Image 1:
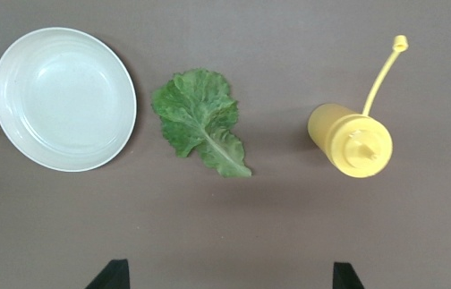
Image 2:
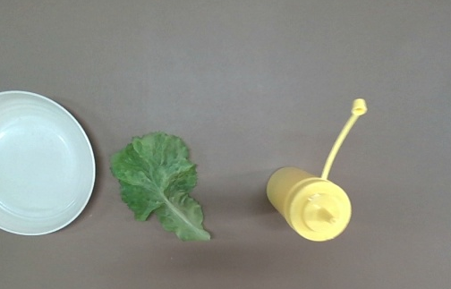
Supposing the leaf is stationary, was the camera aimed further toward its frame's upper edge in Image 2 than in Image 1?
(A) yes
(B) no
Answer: (A) yes
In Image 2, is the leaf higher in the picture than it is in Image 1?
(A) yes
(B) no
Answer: (B) no
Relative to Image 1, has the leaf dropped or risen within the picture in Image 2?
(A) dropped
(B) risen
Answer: (A) dropped
